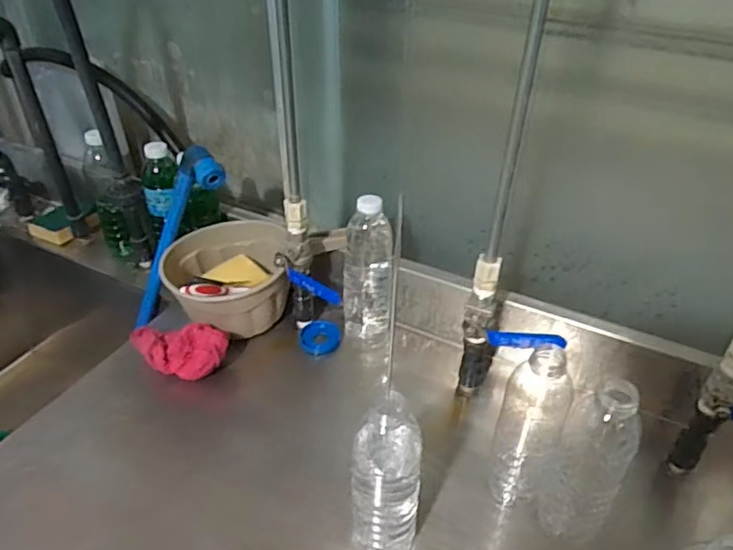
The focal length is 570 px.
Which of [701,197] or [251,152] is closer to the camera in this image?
[701,197]

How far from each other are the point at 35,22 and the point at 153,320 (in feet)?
2.285

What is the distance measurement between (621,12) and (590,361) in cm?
46.8

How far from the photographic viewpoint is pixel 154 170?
84.7 cm

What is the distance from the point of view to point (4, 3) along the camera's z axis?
111.8 cm

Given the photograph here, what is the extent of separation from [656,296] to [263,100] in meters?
0.637

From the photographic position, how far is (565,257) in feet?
2.467

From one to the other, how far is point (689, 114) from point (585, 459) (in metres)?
0.546

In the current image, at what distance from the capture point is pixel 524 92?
1.626 feet

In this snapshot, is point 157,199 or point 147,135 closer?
point 157,199

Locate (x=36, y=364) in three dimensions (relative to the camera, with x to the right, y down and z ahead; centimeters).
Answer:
(-71.9, 19.4, 123.4)

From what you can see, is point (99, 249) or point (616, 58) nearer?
point (616, 58)

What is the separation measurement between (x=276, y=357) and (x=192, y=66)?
51.6 cm

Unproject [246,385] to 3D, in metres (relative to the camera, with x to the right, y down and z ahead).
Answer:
(-0.166, 0.152, 0.783)

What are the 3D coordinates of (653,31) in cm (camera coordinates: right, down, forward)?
(38.5, -32.6, 75.8)

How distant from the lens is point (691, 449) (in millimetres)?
605

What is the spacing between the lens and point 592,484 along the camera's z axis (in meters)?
0.509

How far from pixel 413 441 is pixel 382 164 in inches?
18.76

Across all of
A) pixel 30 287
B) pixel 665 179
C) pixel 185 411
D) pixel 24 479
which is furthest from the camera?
pixel 30 287

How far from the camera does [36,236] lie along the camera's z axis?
1.038 metres

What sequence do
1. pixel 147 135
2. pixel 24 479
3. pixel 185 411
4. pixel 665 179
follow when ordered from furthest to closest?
pixel 147 135 > pixel 665 179 > pixel 185 411 > pixel 24 479

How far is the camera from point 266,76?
2.876ft

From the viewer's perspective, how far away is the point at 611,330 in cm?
67.3
